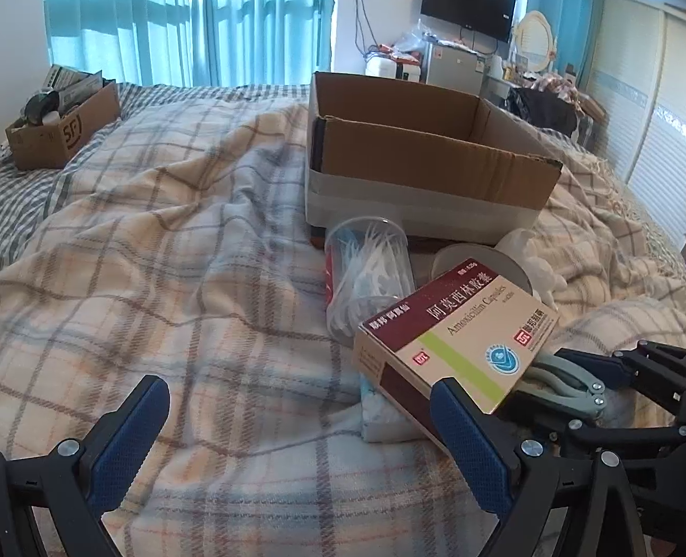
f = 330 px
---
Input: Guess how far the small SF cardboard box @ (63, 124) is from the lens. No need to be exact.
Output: 13 in.
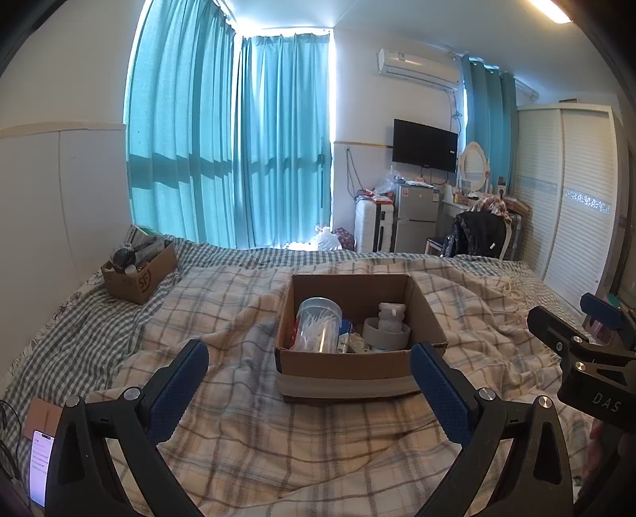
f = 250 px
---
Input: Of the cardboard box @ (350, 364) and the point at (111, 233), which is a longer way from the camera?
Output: The point at (111, 233).
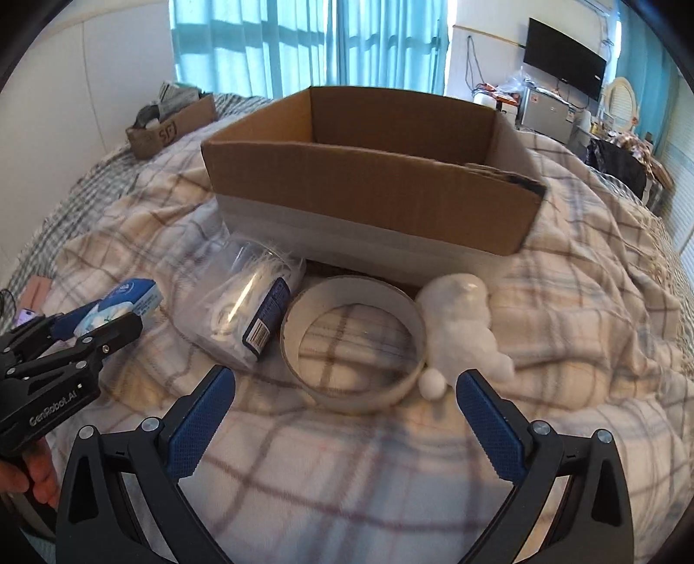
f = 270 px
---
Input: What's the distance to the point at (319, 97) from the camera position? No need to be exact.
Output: 10 in.
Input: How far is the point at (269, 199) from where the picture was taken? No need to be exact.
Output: 6 in.
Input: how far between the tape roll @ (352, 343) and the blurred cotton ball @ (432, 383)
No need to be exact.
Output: 2 in.
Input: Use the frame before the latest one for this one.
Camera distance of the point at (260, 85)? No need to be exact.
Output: 74 in.
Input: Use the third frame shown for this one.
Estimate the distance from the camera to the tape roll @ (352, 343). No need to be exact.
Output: 7 in.
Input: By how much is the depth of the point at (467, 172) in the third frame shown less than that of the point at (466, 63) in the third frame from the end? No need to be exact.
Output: 60 in.
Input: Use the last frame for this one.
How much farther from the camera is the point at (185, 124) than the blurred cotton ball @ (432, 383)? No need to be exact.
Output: 13 in.
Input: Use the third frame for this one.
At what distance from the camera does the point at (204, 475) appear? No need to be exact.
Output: 4 in.
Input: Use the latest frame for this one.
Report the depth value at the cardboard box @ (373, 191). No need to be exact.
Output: 5 in.
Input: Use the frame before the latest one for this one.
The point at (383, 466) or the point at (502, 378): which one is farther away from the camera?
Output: The point at (502, 378).
